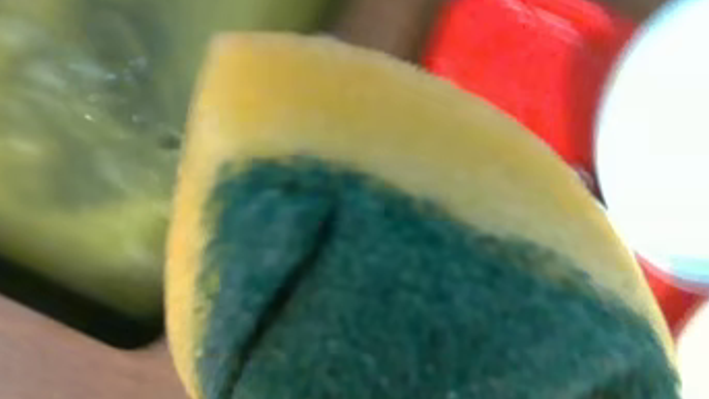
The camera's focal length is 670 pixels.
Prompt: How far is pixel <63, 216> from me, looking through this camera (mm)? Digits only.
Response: 375

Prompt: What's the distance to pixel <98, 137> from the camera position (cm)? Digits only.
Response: 37.3

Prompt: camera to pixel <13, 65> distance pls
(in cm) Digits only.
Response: 36.0

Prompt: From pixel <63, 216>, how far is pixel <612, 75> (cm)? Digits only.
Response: 34.6

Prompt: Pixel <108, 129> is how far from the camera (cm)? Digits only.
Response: 37.4

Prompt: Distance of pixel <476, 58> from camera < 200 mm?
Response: No.

